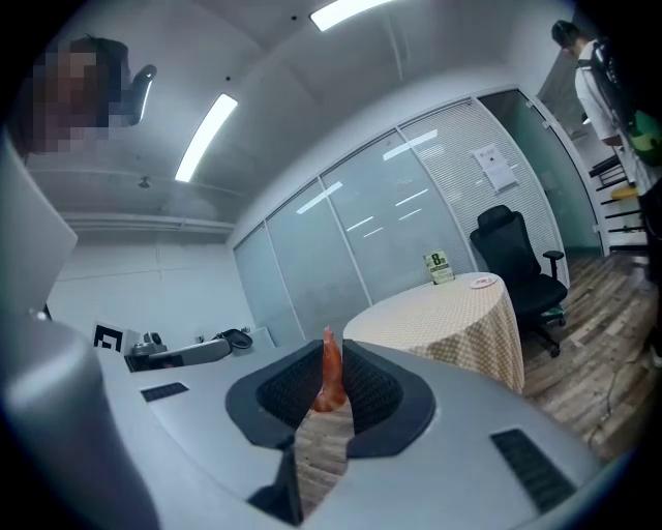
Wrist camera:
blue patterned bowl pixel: blue patterned bowl not found
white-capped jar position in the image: no white-capped jar visible
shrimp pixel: column 328, row 378
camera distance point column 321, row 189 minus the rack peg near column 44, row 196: no rack peg in view
